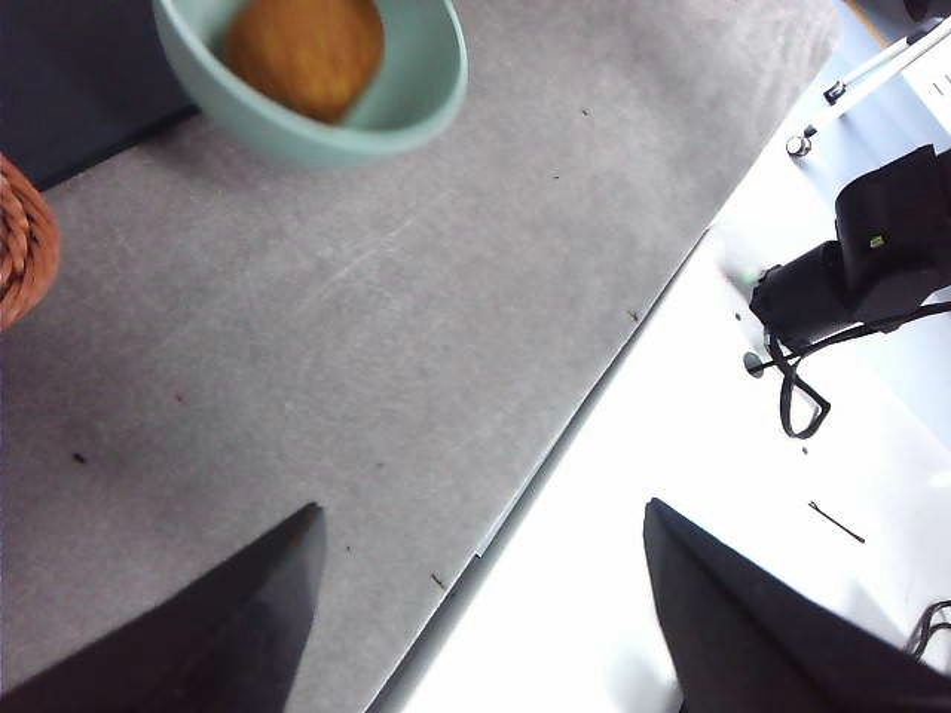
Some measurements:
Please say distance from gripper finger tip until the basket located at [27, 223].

196 mm

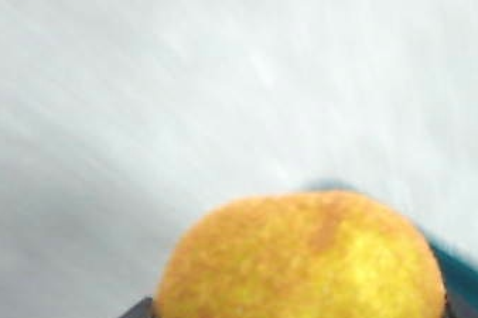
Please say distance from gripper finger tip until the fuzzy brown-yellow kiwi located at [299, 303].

26 mm

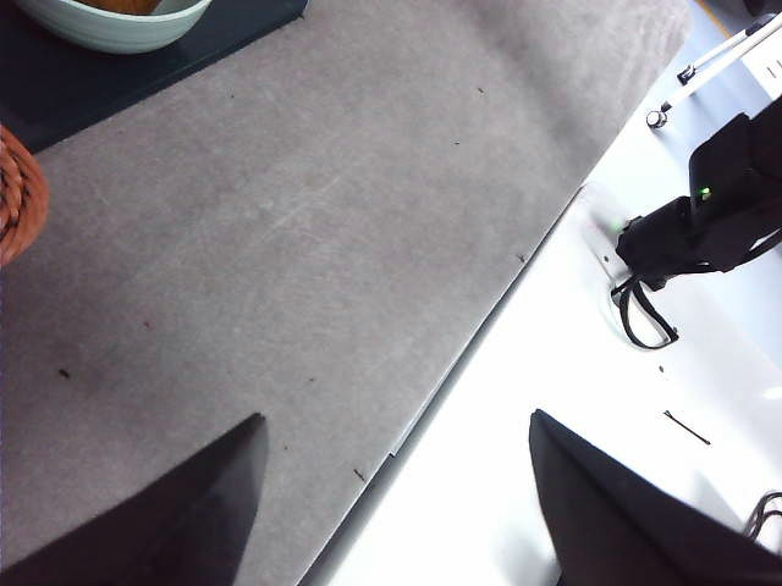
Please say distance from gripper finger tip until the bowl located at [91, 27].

273 mm

